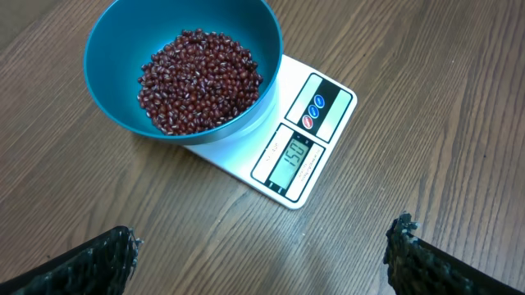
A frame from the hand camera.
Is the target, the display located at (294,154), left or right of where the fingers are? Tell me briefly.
I'm going with right.
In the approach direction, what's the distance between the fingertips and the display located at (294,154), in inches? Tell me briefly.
Close to 7.0 in.
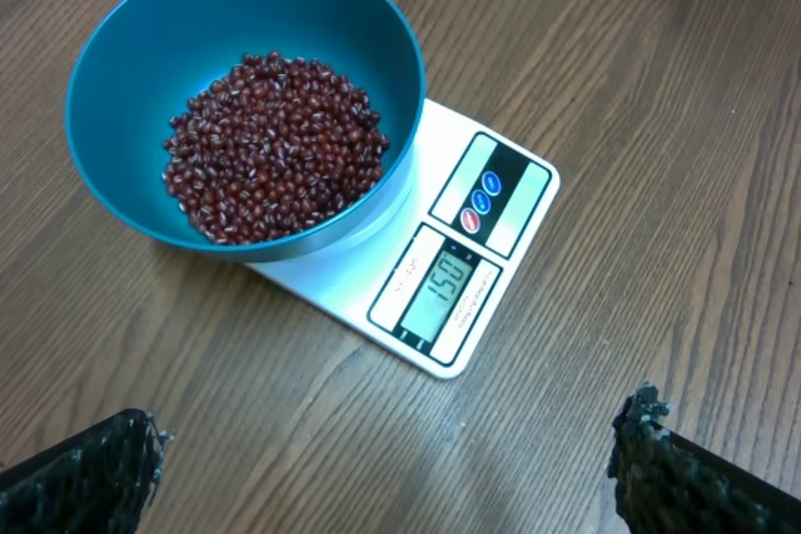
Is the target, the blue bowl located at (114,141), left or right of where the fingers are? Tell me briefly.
I'm going with left.
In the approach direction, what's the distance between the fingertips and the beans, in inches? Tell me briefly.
Close to 7.7 in.
